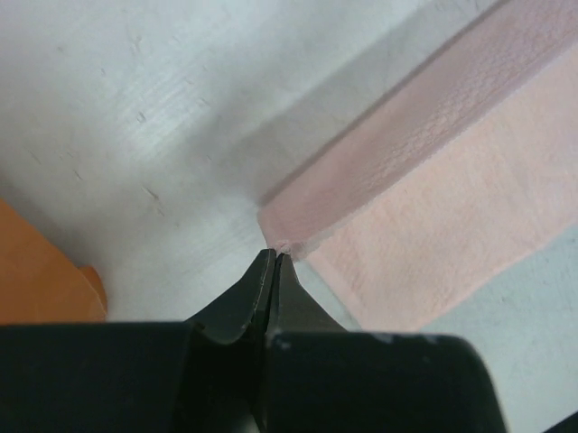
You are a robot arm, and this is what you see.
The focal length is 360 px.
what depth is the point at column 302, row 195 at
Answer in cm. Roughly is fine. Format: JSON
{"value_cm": 22}
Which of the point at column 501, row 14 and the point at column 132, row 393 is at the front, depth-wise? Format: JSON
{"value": "point at column 132, row 393"}
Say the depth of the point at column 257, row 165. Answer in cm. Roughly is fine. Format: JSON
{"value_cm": 22}
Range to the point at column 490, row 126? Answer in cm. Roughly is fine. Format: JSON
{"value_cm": 23}
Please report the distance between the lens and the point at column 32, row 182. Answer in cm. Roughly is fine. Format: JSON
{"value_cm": 20}
